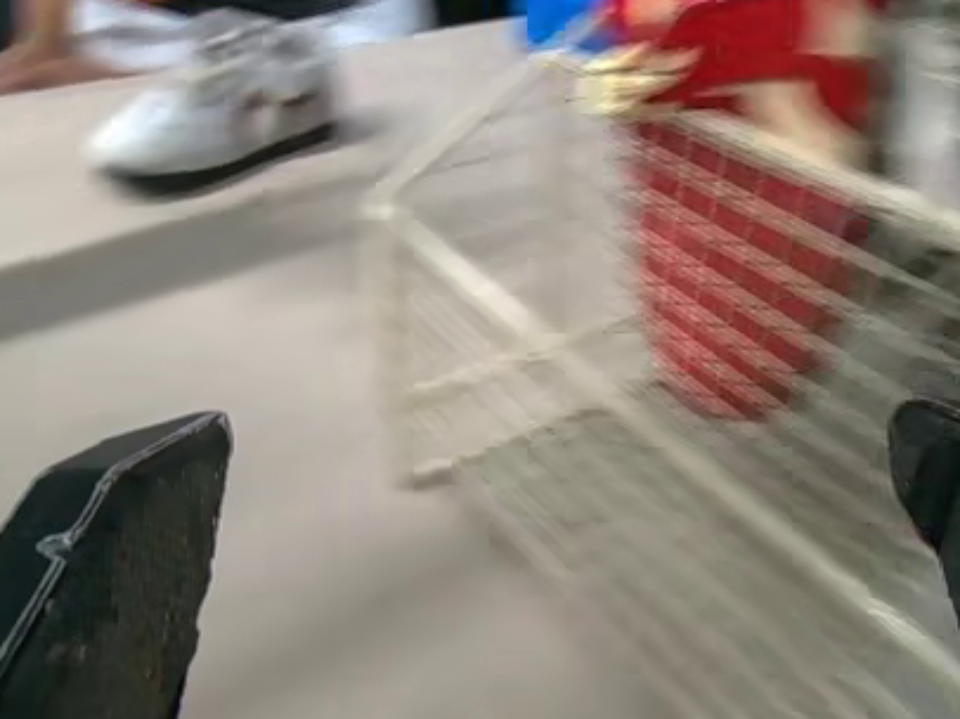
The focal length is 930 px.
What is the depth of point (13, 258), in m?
0.44
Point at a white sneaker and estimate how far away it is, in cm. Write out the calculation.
Location: (230, 114)
Edge pixels: (89, 144), (326, 54)
Size in the image = √((326 - 89)² + (144 - 54)²) = 254 px
True size ≈ 14.1 cm
Depth = focal length × true size / size in the image = 930 × 14.1 / 254 = 51.6 cm
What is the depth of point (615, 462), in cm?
33.1
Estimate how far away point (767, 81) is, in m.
0.22
